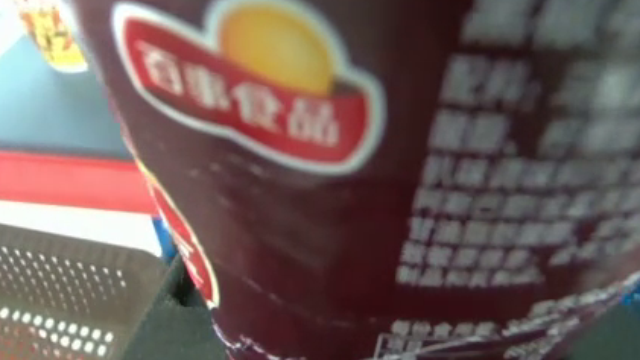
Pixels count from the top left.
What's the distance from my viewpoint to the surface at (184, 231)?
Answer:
5.4 cm
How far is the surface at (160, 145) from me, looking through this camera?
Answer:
4.5 cm
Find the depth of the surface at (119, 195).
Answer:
35.0 cm
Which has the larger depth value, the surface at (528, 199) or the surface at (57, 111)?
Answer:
the surface at (57, 111)
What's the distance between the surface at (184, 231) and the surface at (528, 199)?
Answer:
3.4 cm
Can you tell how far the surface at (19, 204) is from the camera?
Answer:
37.3 cm
